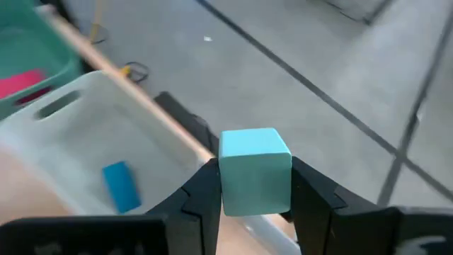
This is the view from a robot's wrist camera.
Question: Can u tell how long the blue block is
Answer in centimeters. Reply in plain English.
Answer: 6.6 centimetres.

Question: Between the green bin and the light teal cube, what's closest to the camera? Reply in plain English.
Answer: Pretty sure it's the light teal cube.

Question: How much is the distance from the green bin at pixel column 28, row 49 to the blue block at pixel column 121, row 185? Answer in centimeters. Reply in plain English.
Answer: They're about 28.6 centimetres apart.

